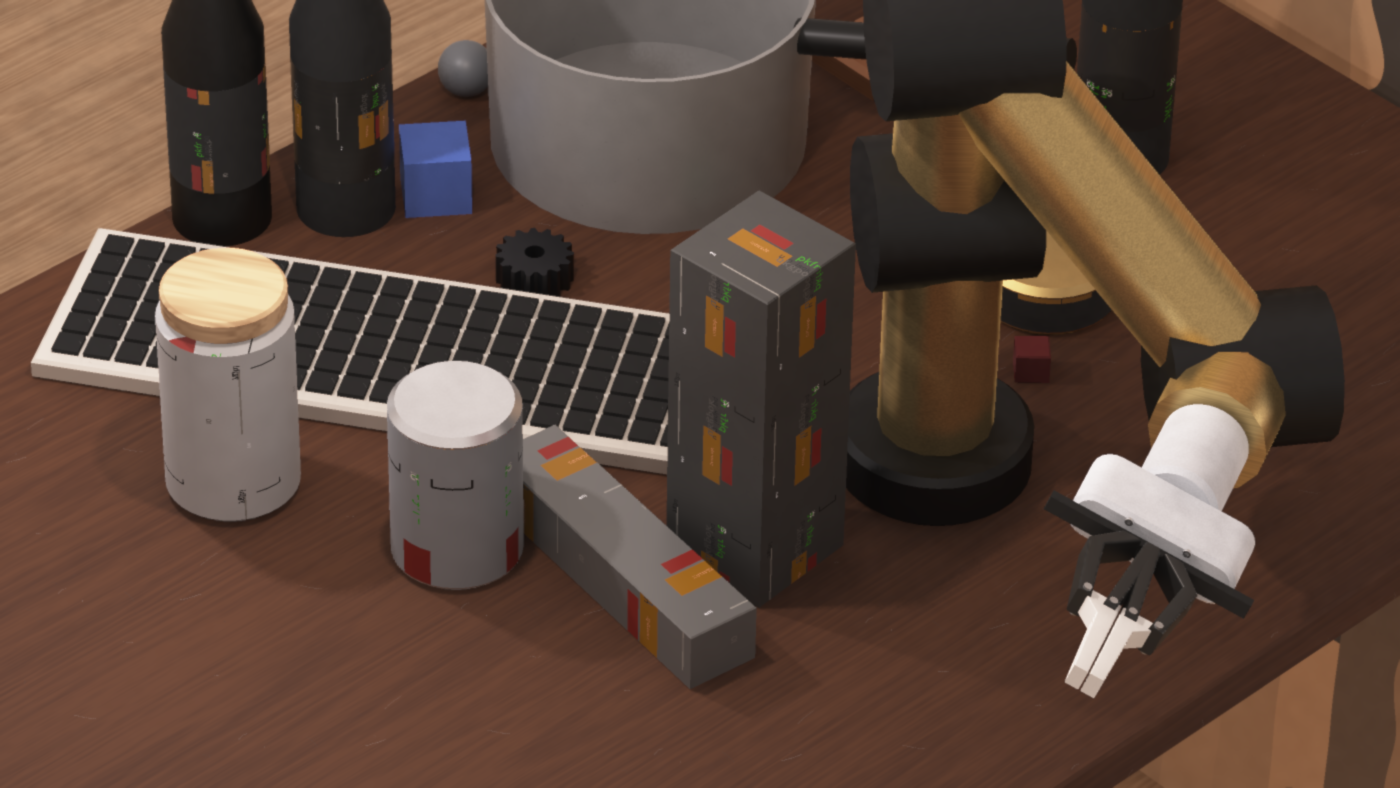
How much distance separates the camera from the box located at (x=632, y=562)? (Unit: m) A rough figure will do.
The range from the camera to the box located at (x=632, y=562) is 3.0 meters.
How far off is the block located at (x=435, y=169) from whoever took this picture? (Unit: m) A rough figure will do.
Relative to the camera, the block located at (x=435, y=169) sits at a depth of 3.3 meters.
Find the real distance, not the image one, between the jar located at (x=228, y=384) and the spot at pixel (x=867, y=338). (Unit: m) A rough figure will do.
The distance separating the jar located at (x=228, y=384) and the spot at pixel (x=867, y=338) is roughly 0.4 meters.
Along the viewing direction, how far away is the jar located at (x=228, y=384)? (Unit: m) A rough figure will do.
The distance between the lens and the jar located at (x=228, y=384) is 3.0 meters.
